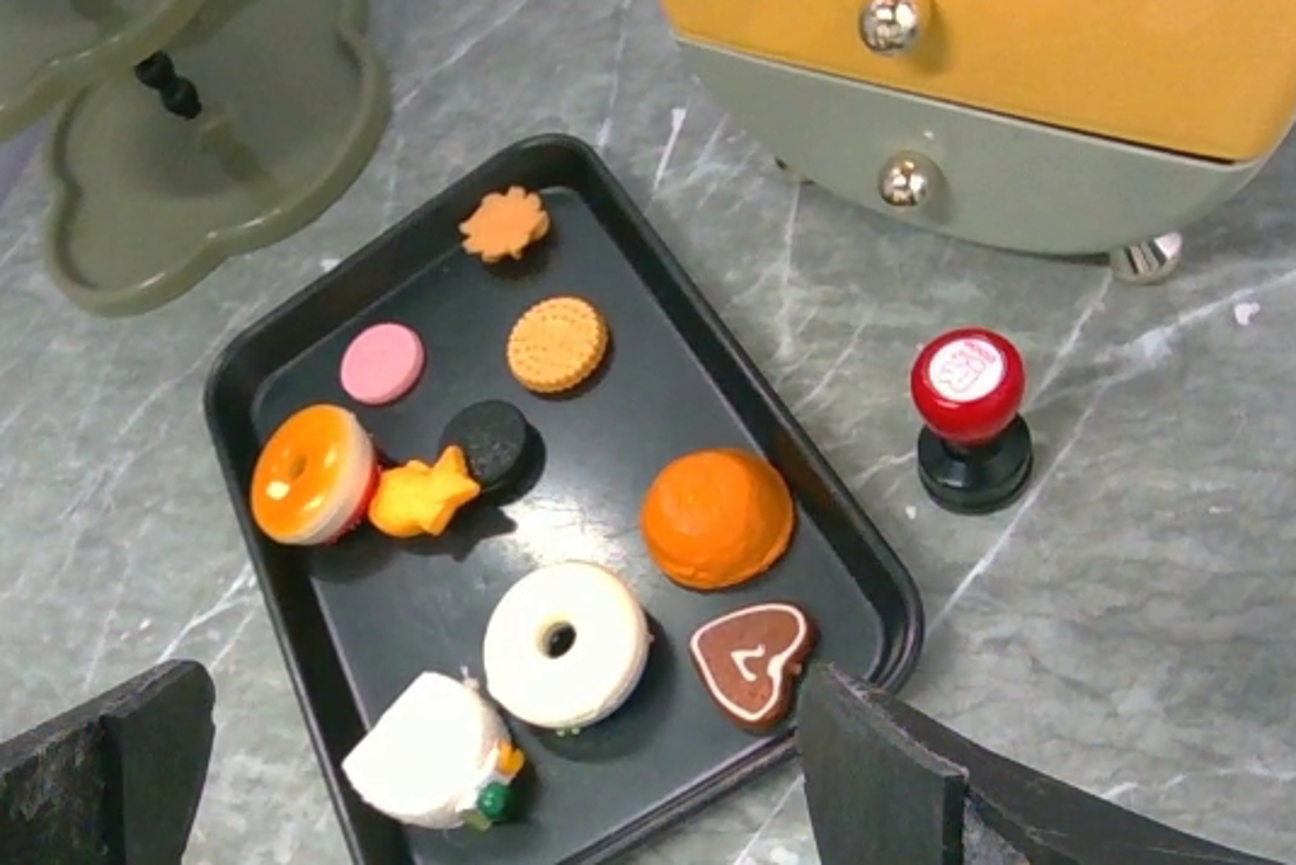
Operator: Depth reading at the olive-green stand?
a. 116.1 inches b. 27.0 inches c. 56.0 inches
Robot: b. 27.0 inches
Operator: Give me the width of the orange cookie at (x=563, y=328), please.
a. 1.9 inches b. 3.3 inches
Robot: a. 1.9 inches
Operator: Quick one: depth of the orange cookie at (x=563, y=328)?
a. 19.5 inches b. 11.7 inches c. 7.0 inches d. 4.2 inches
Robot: a. 19.5 inches
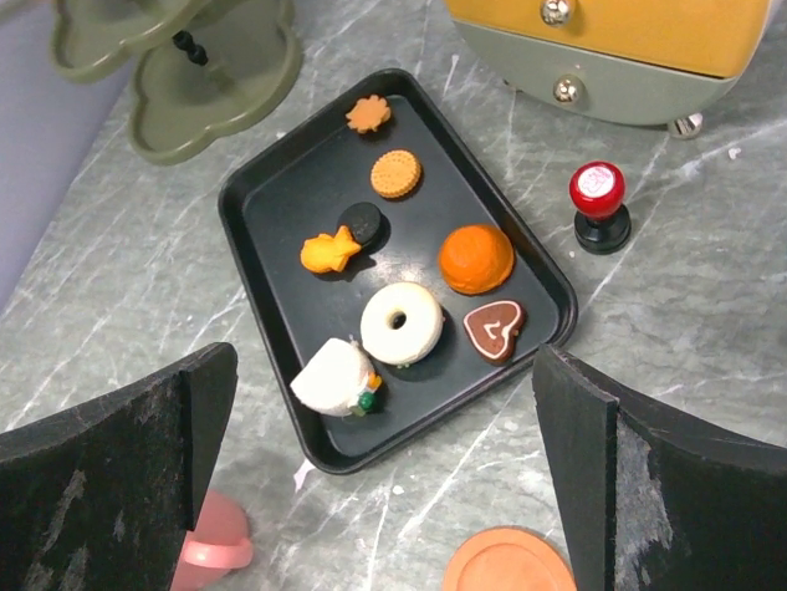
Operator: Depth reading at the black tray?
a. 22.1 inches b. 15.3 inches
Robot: a. 22.1 inches
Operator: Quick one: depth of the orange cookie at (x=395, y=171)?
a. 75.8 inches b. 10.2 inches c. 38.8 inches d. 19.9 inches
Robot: d. 19.9 inches
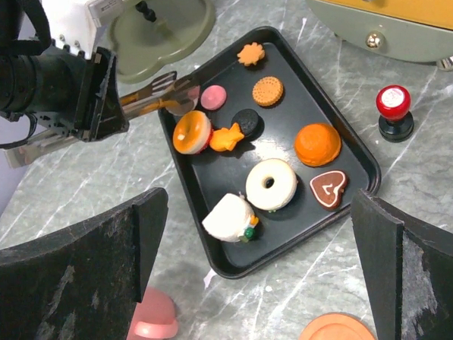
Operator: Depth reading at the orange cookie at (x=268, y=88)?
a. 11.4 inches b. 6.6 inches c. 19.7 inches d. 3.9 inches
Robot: c. 19.7 inches
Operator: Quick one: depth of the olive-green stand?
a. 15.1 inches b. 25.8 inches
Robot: b. 25.8 inches
